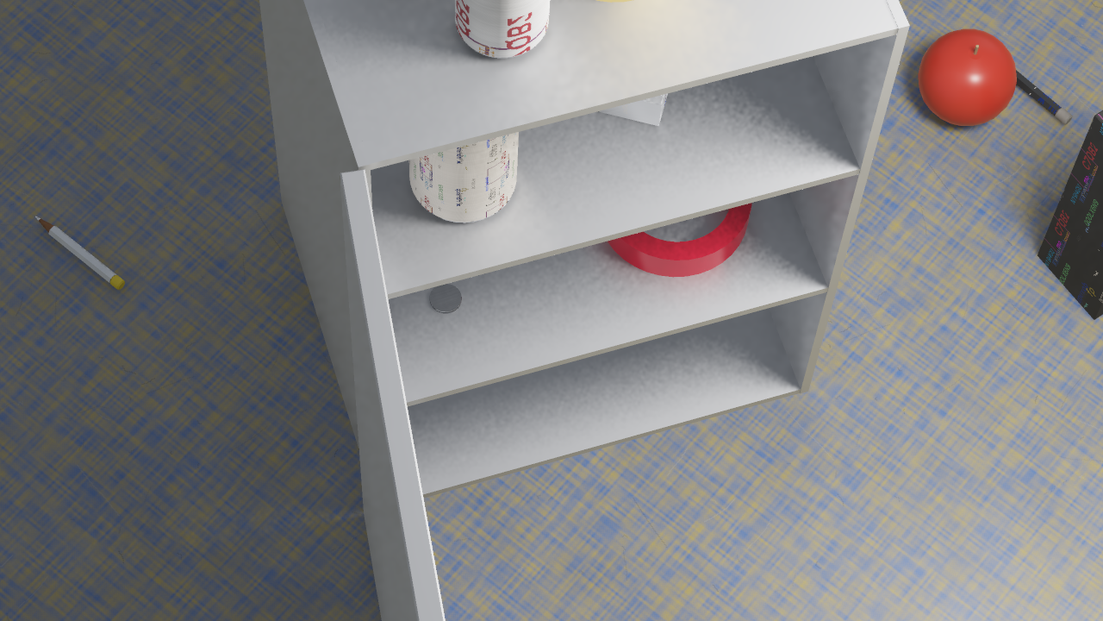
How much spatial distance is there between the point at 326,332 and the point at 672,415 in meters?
0.257

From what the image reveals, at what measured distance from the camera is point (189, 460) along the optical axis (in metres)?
1.948

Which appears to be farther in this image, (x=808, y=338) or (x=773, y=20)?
(x=808, y=338)

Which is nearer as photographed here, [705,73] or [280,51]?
[705,73]

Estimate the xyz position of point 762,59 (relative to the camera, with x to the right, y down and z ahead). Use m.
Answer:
(0.119, -0.142, 1.540)

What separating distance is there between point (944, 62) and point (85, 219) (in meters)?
0.654

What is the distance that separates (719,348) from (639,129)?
0.331 m

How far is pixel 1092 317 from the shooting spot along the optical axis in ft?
6.639

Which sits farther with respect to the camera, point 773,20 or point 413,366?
point 413,366

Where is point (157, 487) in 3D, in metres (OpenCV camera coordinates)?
(-0.280, 0.126, 1.937)

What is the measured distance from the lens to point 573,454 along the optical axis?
195.7 cm

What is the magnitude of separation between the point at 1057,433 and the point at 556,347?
1.336 ft

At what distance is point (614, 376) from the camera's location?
6.503 feet

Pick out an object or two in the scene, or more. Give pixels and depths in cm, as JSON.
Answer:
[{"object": "pencil", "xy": [83, 254], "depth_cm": 201.1}]

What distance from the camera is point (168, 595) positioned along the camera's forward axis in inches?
74.84

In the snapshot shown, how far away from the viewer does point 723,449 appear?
1.966 metres

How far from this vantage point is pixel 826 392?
1990 millimetres

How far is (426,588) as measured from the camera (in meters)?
1.390
